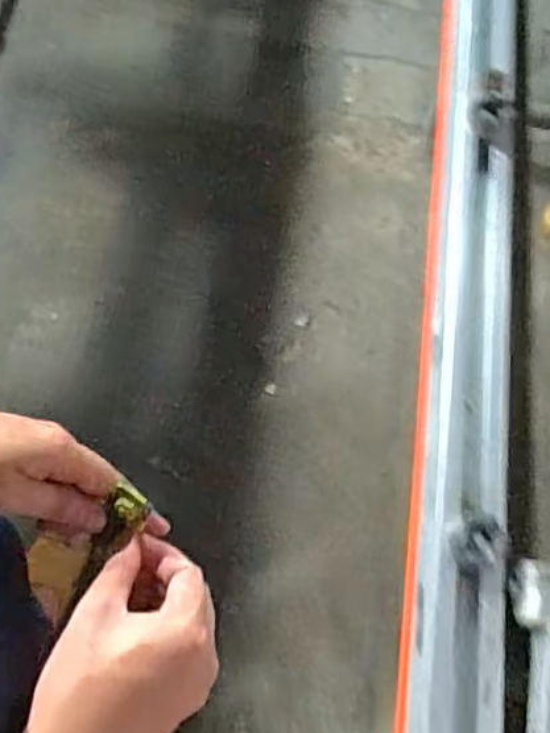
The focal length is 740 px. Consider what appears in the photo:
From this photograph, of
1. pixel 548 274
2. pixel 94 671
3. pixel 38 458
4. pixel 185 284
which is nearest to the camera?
pixel 94 671

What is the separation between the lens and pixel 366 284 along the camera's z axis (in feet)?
5.25

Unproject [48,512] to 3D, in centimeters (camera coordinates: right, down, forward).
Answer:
(-13.2, 8.3, 44.4)

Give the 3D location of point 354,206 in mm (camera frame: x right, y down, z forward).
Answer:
(183, -372, 1676)

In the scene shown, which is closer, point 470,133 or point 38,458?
point 38,458

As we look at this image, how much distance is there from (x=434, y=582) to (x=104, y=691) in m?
0.28

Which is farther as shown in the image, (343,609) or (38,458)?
(343,609)

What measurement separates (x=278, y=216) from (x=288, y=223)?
0.096ft

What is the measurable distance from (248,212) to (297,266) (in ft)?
0.68

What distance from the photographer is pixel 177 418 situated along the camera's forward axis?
5.061ft

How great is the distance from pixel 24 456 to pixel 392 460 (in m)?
1.10

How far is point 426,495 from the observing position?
2.001ft

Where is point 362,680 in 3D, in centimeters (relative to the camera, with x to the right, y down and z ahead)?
(15.4, 55.1, 140.1)

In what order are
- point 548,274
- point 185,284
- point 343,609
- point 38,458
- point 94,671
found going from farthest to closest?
point 185,284 > point 343,609 > point 548,274 > point 38,458 > point 94,671

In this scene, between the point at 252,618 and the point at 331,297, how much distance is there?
0.66 meters

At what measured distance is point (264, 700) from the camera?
1.41 metres

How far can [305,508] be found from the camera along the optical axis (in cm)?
148.4

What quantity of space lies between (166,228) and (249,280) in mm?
239

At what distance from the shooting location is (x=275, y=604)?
57.70 inches

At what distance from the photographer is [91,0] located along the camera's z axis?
1.84m

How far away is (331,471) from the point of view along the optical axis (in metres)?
1.49

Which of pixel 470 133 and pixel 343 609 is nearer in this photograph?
pixel 470 133

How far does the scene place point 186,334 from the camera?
158.4 centimetres
